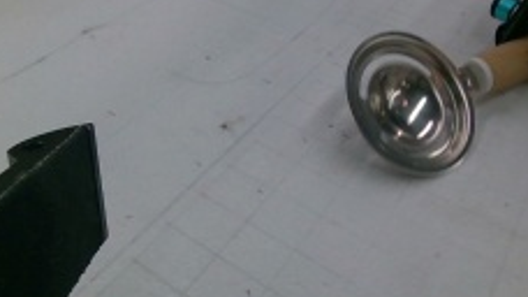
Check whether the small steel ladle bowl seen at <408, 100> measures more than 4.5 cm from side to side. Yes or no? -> yes
